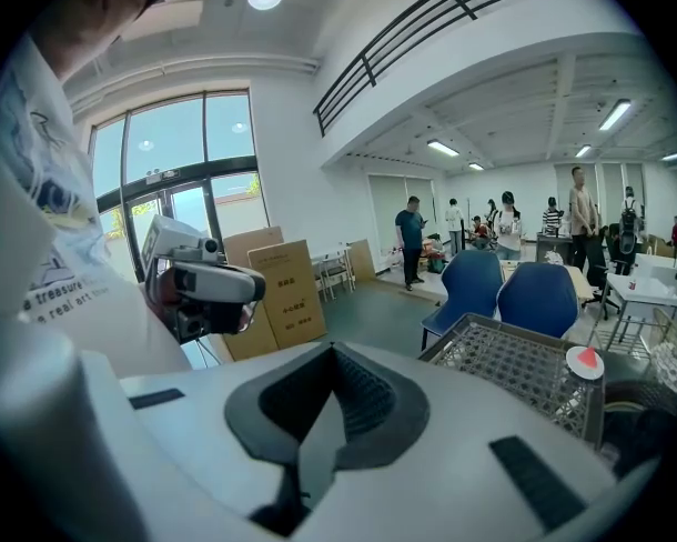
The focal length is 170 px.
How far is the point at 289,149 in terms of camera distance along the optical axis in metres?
2.64

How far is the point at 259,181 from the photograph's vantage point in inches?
105.75

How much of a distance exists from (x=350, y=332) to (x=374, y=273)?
2.39 metres

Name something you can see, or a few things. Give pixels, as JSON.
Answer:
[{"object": "slice", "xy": [585, 361]}]

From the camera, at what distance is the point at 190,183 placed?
2.19 metres

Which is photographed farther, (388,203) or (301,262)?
(388,203)

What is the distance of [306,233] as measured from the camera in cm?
310.2

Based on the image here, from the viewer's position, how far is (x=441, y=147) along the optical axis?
7.529ft

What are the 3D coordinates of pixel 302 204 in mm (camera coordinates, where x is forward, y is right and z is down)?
(2979, -682, -1247)

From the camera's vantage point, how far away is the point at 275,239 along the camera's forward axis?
1986mm

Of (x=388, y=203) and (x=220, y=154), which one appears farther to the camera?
(x=388, y=203)

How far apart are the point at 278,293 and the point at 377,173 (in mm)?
3807

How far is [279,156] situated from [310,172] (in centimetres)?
66.9

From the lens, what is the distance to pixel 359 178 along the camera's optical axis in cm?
349.6

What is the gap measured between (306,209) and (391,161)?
2.85 meters

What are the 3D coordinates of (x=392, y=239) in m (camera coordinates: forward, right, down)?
(4.393, 1.472, -0.857)

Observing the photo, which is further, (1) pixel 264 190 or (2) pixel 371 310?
(1) pixel 264 190

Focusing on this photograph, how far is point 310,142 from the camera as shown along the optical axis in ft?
9.12
